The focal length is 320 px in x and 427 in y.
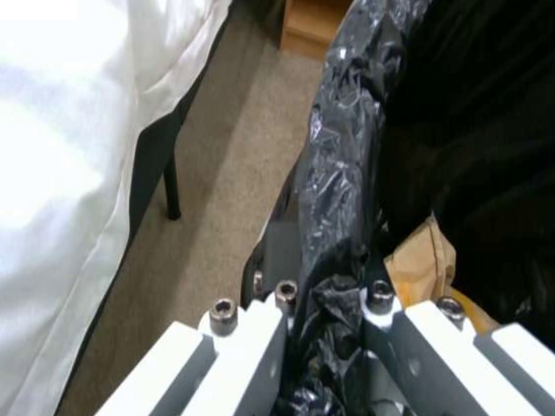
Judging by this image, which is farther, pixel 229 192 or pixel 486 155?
pixel 229 192

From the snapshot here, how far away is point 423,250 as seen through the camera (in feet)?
0.774

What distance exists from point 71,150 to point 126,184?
98mm

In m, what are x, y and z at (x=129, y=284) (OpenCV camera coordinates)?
(-0.269, 0.105, 0.591)

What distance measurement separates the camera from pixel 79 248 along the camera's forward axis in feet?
0.645

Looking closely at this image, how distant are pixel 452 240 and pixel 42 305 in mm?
264

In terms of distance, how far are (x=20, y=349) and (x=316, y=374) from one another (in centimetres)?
16.1

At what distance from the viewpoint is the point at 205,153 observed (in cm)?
77.9

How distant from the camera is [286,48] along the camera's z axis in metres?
1.061

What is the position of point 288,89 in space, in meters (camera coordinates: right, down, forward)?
(0.033, -0.263, 0.957)

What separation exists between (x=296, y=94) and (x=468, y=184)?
0.774 m

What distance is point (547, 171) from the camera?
0.192 metres

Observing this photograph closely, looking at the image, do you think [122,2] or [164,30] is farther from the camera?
[164,30]

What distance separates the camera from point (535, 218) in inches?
7.89

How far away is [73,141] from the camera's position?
17.0 centimetres

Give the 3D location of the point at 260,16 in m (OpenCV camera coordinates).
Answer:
(-0.056, -0.504, 1.133)

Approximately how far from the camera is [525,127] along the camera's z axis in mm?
191

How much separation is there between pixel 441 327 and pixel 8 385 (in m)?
0.201

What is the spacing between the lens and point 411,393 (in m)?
0.084

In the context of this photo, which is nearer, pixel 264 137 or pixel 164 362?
pixel 164 362

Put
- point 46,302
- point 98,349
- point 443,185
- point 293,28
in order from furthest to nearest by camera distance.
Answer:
1. point 293,28
2. point 98,349
3. point 443,185
4. point 46,302

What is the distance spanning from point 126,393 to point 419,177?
227mm

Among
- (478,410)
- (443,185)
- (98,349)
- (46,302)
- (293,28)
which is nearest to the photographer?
(478,410)
